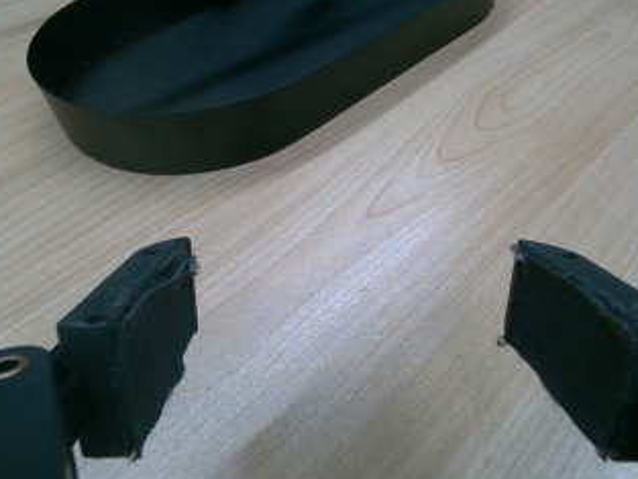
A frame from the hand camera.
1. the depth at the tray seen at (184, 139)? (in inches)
7.0
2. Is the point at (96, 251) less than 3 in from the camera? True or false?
false
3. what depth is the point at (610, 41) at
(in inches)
9.8
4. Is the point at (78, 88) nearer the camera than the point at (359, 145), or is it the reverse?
point at (359, 145)
